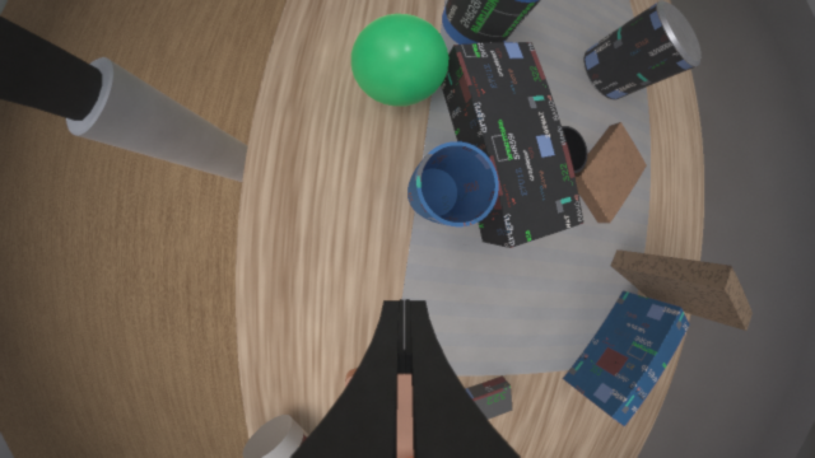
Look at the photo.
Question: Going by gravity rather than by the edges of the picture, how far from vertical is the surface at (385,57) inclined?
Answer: 55°.

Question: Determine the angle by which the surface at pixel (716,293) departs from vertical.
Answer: 1°.

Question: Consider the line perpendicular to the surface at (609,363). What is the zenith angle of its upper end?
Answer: 90°.

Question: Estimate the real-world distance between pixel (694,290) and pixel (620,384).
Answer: 106 millimetres.

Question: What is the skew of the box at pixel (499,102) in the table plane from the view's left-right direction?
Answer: 76°.

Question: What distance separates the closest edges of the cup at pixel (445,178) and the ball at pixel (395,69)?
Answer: 42 millimetres.

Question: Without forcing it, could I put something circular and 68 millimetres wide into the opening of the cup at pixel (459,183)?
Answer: No.

